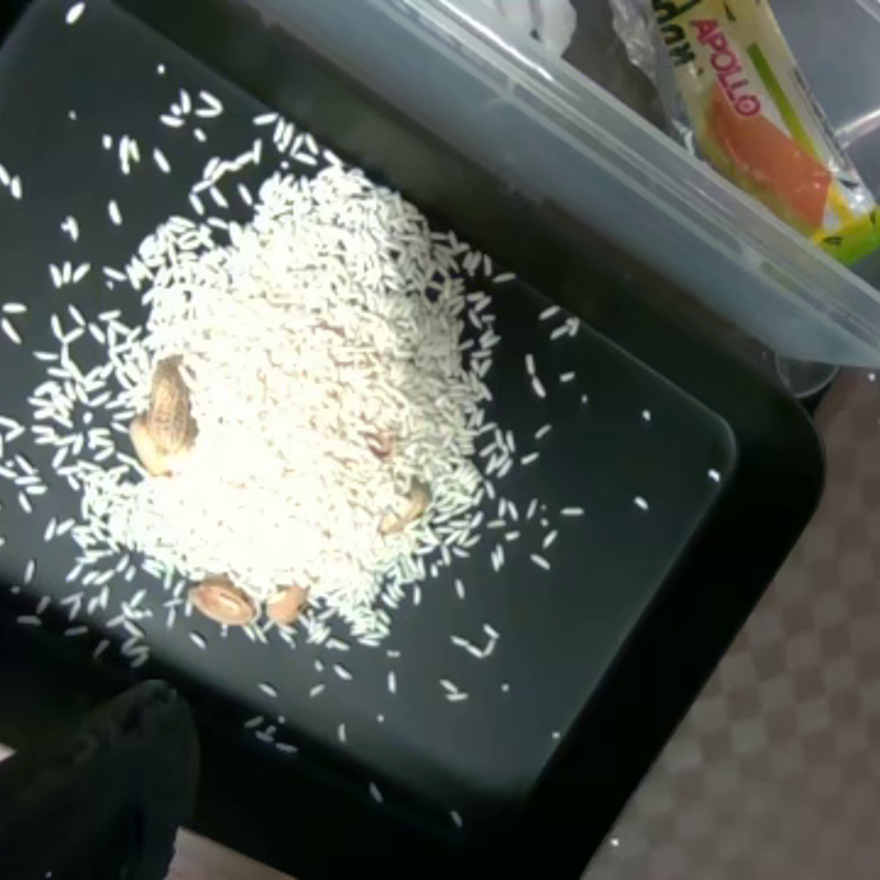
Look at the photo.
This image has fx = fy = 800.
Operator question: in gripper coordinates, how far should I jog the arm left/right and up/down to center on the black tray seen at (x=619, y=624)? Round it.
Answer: 3 cm to the right; 10 cm down
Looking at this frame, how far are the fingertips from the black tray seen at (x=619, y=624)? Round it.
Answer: 18 cm
